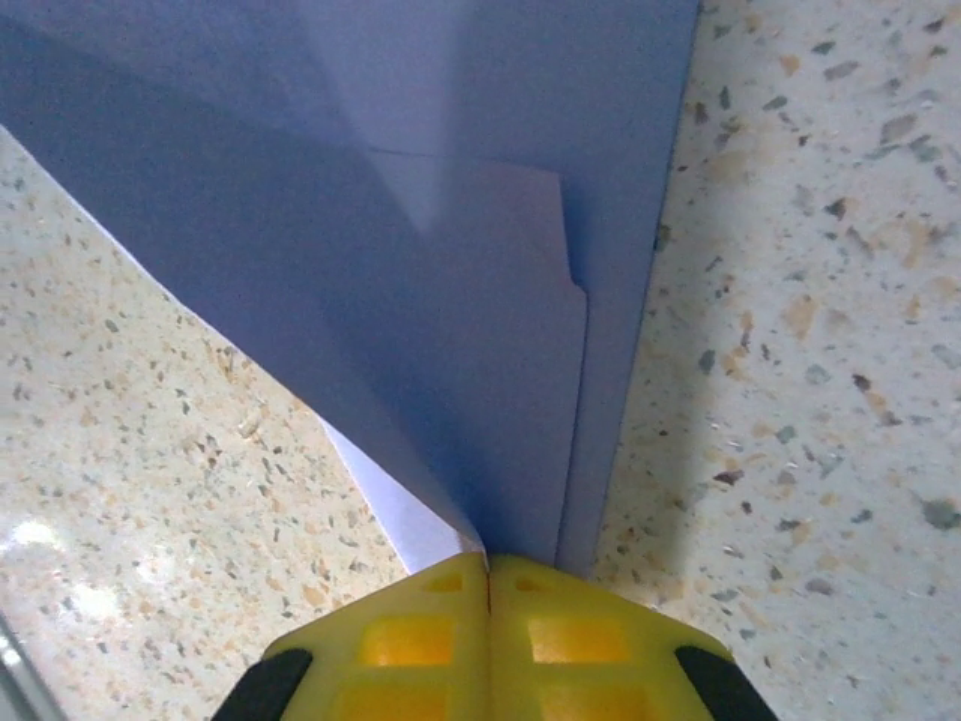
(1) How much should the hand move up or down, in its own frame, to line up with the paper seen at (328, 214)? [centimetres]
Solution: Go 5.1 centimetres up.
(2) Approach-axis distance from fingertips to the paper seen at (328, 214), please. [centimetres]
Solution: About 3.2 centimetres, forward only.
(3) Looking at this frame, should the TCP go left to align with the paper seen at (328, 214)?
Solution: Yes.
